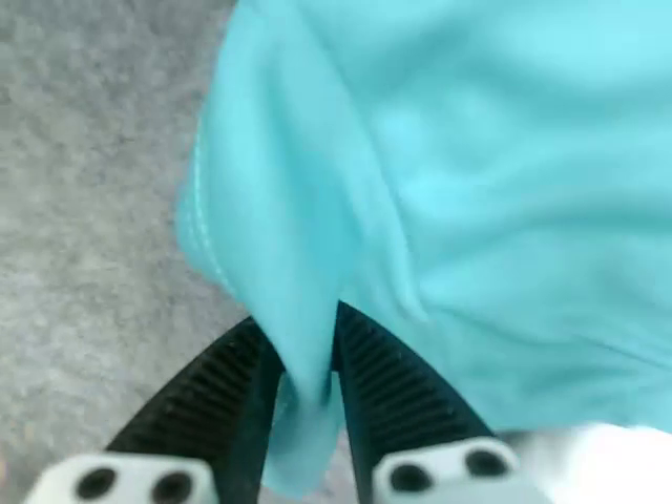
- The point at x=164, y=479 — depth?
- 7.2 centimeters
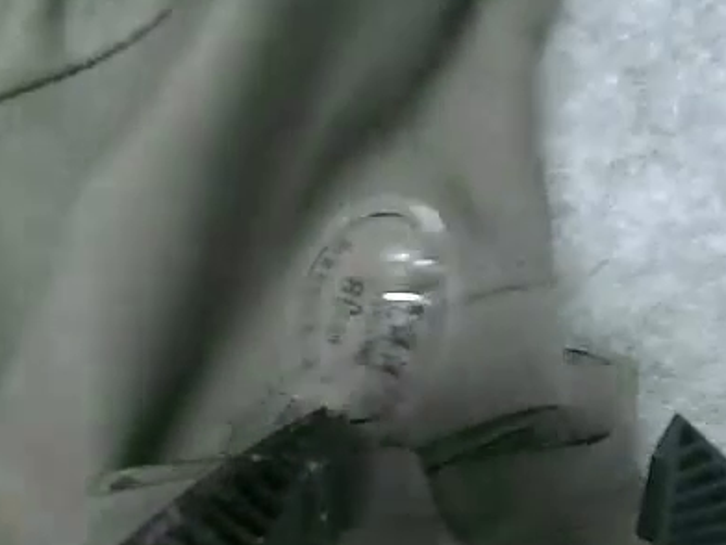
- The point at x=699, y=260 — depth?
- 14.2 centimeters
